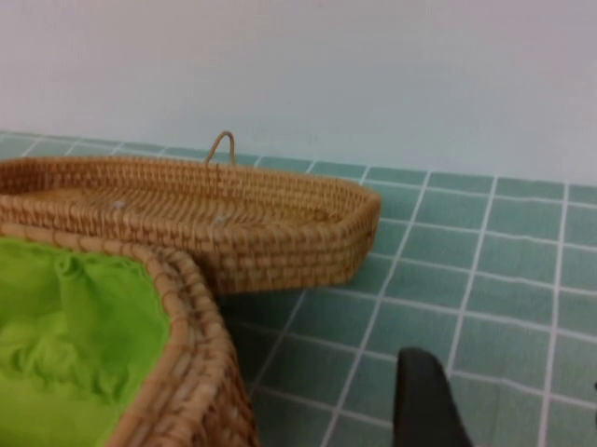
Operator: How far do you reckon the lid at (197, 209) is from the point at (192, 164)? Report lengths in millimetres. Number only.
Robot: 37
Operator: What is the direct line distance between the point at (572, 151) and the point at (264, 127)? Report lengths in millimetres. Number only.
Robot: 222
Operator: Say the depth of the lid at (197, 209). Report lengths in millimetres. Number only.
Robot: 371
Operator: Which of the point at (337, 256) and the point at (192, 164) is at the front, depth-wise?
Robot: point at (337, 256)
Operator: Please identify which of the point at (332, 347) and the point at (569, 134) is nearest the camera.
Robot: point at (332, 347)
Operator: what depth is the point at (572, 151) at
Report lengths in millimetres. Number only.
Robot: 370
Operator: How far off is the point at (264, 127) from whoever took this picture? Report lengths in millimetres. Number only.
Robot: 449
